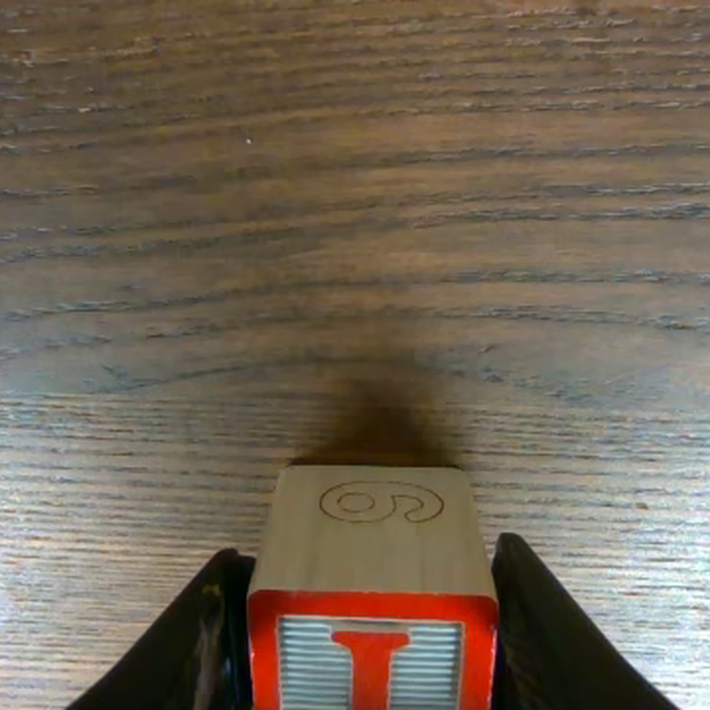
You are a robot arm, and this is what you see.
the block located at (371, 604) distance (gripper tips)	2.5 cm
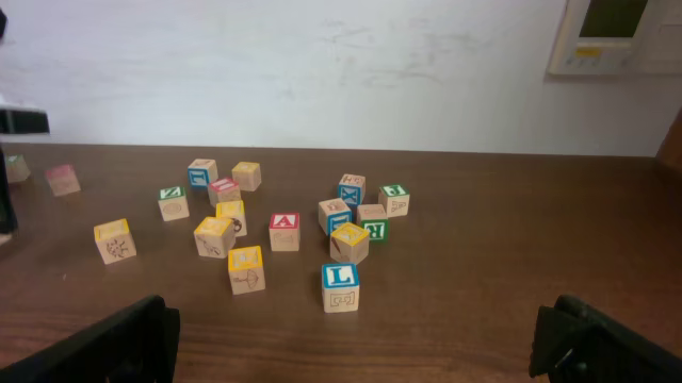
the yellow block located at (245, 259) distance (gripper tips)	24.4 cm
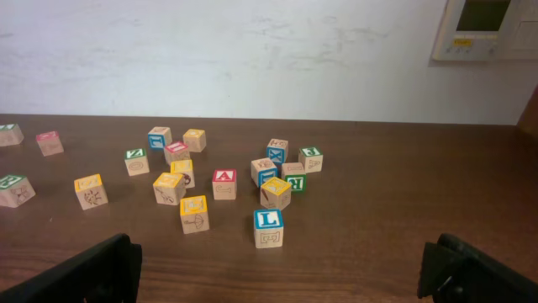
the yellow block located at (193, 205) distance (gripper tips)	24.5 cm
